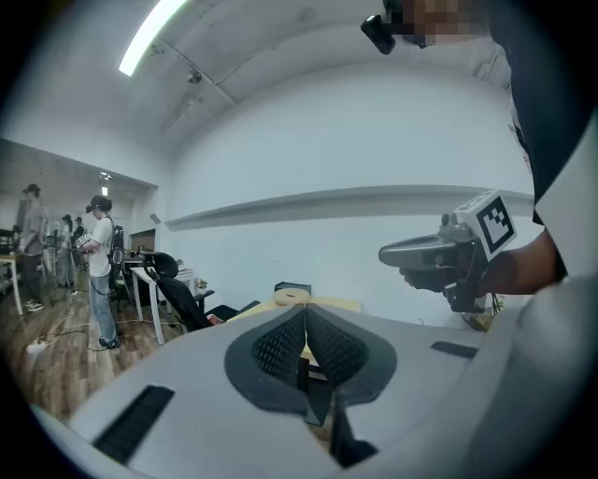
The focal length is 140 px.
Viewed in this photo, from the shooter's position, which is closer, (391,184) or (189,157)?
(391,184)

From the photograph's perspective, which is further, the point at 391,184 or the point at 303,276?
the point at 303,276

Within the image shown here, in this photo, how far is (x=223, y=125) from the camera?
4.967 feet

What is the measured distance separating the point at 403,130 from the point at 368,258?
3.265 feet

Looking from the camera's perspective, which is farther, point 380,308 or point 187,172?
point 187,172

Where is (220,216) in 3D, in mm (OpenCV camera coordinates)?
(-923, -241, 1499)

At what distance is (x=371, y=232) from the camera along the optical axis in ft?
3.11

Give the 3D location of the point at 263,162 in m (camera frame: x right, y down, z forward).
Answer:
(-0.326, -0.667, 1.146)

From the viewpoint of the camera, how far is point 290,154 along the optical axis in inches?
41.65

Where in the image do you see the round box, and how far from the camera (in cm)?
(295, 296), 82.6 cm

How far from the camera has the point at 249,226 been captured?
1326 millimetres

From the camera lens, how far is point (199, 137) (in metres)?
1.76

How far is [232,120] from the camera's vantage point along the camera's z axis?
1.46 m

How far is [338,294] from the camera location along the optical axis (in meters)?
0.98

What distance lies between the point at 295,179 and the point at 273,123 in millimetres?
753

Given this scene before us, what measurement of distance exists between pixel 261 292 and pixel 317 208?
2.922 ft

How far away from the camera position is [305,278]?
3.554 ft

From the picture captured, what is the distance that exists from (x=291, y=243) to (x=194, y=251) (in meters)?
1.46
